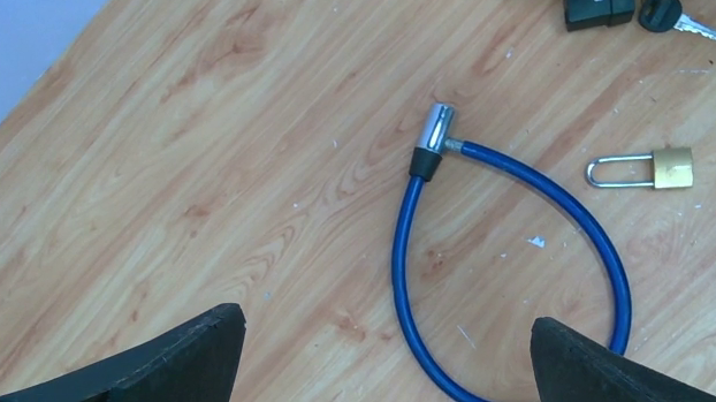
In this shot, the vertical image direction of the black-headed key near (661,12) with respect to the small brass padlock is up.
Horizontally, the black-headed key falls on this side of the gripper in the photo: right
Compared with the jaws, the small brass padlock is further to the right in the image.
